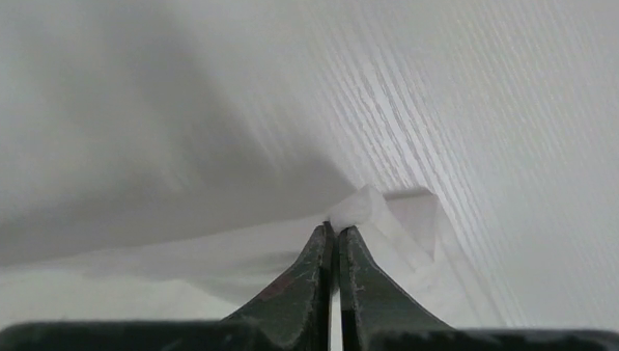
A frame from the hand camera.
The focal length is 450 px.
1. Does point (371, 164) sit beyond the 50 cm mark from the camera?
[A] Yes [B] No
B
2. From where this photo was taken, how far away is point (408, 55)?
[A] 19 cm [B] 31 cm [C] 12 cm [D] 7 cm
A
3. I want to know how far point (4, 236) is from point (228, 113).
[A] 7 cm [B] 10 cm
B
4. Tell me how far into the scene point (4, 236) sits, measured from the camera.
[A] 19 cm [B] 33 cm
A
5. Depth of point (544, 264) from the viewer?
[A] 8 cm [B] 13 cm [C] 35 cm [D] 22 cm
D
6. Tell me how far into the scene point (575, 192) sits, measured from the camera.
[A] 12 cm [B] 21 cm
B
